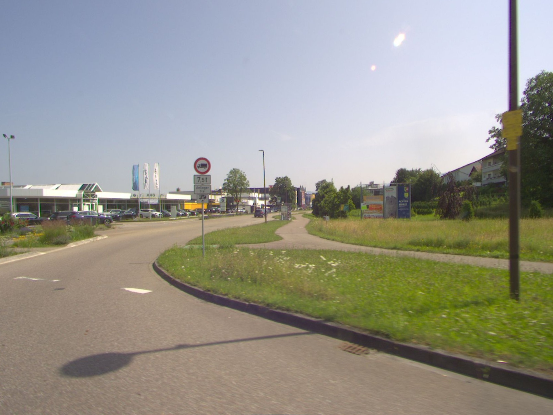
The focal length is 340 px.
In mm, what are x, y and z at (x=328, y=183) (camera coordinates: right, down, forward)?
(12199, -5444, 79758)

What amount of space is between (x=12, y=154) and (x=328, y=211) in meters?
40.7

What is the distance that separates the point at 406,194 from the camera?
39.4m

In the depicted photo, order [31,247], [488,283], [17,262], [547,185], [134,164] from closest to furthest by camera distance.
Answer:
[488,283]
[17,262]
[31,247]
[547,185]
[134,164]

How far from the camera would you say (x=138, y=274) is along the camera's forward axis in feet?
29.6

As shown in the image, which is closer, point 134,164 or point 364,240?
point 364,240

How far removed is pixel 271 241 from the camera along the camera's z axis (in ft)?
59.6

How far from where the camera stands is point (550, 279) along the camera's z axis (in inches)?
280

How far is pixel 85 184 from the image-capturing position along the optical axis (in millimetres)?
57339

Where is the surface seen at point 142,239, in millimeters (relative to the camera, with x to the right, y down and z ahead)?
(-8210, 1859, 20708)

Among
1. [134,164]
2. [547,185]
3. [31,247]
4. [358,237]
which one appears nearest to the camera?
[31,247]

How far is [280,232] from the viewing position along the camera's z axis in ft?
81.1

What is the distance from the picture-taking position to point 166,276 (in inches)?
334

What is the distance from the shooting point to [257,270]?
753 centimetres

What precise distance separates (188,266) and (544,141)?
165ft

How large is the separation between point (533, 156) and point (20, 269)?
4865 centimetres

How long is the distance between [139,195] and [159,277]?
66538 mm

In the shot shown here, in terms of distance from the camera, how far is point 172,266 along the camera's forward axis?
8.75m

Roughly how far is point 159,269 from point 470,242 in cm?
1067

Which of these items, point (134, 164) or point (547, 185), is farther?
point (134, 164)

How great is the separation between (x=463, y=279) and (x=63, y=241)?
60.5ft

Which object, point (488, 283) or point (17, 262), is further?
point (17, 262)

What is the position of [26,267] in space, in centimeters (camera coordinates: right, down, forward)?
(-771, 178, 1045)
